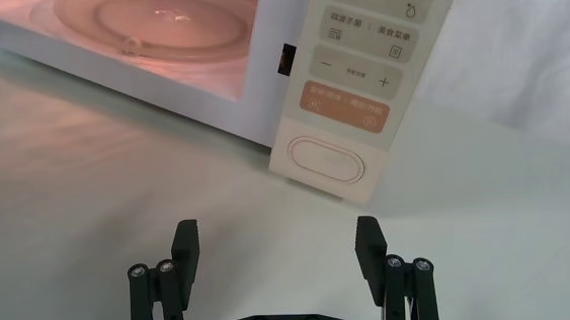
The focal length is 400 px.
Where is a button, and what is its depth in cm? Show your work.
Position in the image: (336, 163)
Opposite edges: (288, 146), (364, 173)
Size in pixels = sqrt((364 - 288)^2 + (173 - 146)^2) = 81 px
Physical size: about 5.8 cm
Depth = focal length * physical size / size in pixels = 400 * 5.8 / 81 = 28.6 cm
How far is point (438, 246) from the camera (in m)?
0.30
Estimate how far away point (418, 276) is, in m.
0.14
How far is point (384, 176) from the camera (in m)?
0.37
